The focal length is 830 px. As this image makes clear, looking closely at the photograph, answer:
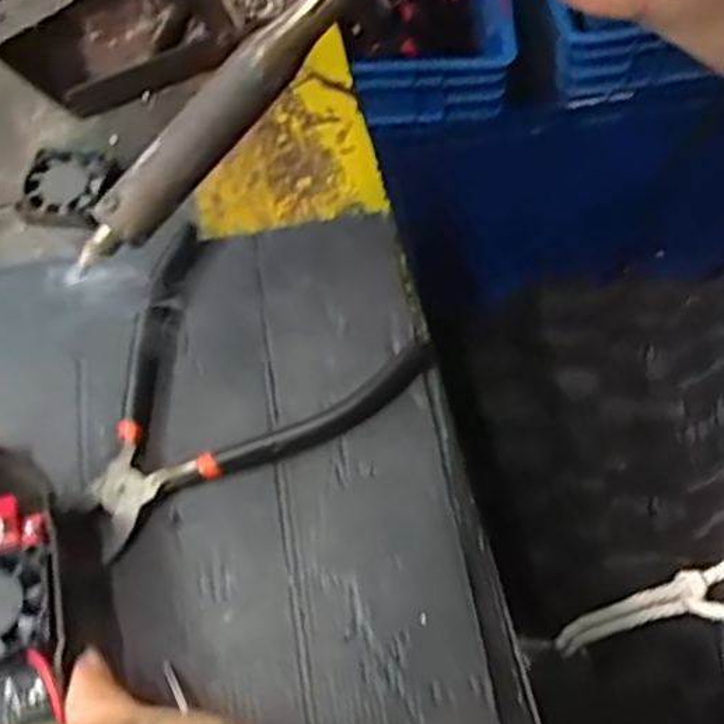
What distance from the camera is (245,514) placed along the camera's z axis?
33.6 cm

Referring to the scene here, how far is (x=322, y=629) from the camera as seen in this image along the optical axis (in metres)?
0.309

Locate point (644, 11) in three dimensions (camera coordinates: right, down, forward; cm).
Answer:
(11.0, -13.5, 32.2)

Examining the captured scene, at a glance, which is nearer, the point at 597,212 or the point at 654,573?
the point at 654,573

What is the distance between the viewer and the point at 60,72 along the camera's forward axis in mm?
469

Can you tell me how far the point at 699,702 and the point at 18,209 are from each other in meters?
0.399

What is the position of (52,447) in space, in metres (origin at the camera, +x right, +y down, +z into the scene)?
(-0.180, 0.050, 0.493)

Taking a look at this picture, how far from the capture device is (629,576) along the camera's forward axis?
0.420 metres

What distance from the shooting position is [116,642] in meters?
0.304

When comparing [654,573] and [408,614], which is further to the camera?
[654,573]

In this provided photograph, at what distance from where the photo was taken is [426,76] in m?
1.041

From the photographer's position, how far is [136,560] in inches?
12.86

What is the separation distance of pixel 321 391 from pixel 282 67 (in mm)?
129

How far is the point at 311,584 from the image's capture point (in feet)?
1.042

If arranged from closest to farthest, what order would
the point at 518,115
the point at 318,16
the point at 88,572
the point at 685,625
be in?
the point at 318,16 < the point at 88,572 < the point at 685,625 < the point at 518,115

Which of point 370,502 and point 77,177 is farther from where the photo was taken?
point 77,177

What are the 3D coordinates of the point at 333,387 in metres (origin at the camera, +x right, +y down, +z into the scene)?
(-0.012, 0.011, 0.351)

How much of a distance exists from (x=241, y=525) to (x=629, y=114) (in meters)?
0.934

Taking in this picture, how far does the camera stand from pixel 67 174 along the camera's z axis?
0.416 metres

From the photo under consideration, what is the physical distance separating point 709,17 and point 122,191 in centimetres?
23.1

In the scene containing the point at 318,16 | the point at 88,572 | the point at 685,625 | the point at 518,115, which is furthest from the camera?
the point at 518,115

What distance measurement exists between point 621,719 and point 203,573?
0.700 feet

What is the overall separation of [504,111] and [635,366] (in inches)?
27.55
